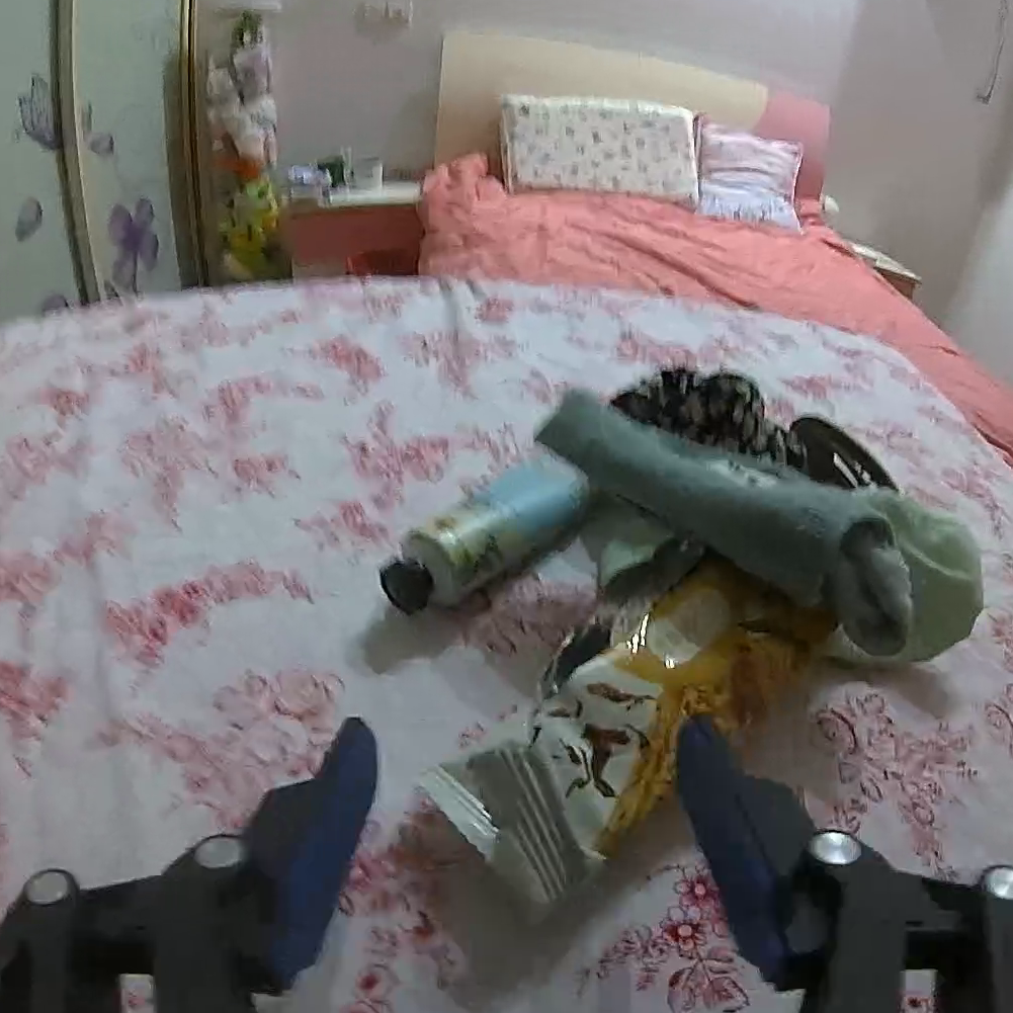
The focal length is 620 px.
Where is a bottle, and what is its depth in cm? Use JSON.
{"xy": [535, 502], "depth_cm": 19.7}
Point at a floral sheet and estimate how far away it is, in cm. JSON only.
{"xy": [53, 584], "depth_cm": 16.7}
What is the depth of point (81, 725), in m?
0.14
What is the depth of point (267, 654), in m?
0.16
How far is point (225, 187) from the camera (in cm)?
157.8
